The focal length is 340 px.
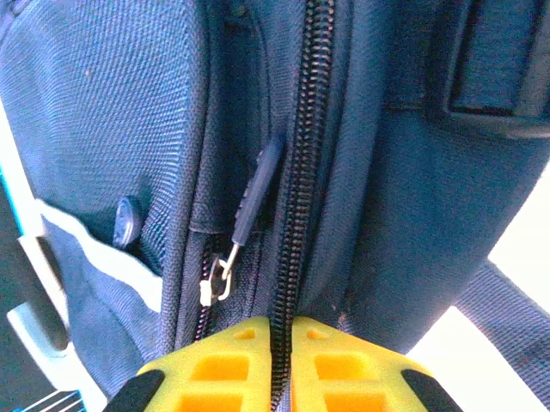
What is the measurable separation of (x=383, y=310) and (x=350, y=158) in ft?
0.188

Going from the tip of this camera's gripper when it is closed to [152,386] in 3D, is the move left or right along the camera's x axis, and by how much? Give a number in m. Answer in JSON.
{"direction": "left", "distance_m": 0.023}

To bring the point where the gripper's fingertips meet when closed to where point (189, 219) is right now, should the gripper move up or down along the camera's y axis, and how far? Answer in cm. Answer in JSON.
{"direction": "up", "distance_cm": 3.2}

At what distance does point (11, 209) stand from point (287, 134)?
0.746 metres

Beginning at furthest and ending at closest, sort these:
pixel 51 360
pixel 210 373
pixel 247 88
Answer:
pixel 51 360, pixel 247 88, pixel 210 373

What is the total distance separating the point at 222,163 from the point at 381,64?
0.049 meters

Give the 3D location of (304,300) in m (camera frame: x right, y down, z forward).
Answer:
(0.008, 0.024, 0.089)

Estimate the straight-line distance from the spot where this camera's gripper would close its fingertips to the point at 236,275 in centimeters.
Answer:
2.1

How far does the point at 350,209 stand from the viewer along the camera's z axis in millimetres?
88

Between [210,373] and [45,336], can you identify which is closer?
[210,373]

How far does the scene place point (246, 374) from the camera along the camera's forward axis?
2.58 inches

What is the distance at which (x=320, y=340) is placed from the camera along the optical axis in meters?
0.076

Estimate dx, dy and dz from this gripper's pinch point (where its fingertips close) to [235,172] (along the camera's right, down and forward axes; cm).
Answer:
(-1.3, -4.5, 0.6)

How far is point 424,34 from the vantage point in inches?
3.53

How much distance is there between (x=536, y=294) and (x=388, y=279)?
0.195 ft

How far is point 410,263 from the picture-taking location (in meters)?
0.107

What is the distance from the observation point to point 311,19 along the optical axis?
0.247 feet

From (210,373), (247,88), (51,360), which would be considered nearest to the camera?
(210,373)

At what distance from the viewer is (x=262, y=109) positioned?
9.4cm

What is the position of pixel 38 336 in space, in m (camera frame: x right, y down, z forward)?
(-0.342, 0.183, 0.478)

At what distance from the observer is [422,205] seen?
0.336 feet

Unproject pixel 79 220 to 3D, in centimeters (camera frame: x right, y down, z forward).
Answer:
(-12.3, 0.7, 20.9)

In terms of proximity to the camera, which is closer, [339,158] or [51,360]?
[339,158]

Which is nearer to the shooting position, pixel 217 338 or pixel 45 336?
pixel 217 338

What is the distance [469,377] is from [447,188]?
0.090 meters

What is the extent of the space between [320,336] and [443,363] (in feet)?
0.322

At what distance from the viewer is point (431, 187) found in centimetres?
10.1
